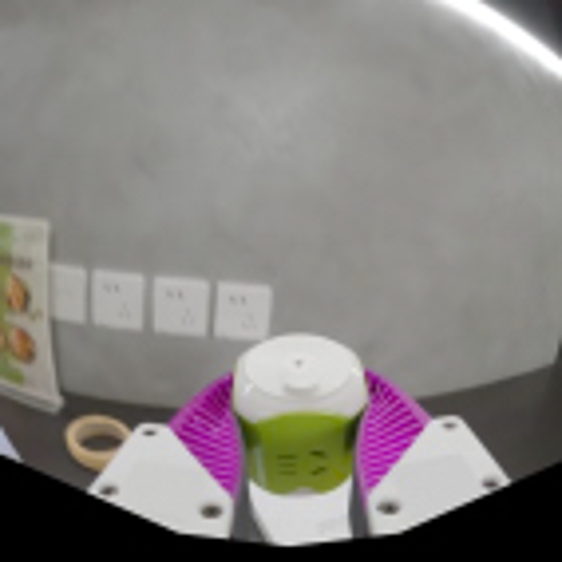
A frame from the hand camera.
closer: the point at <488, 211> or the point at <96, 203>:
the point at <96, 203>
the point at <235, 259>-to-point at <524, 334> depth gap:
19 cm
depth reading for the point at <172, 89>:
47 cm
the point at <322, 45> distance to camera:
51 cm
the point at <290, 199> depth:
55 cm
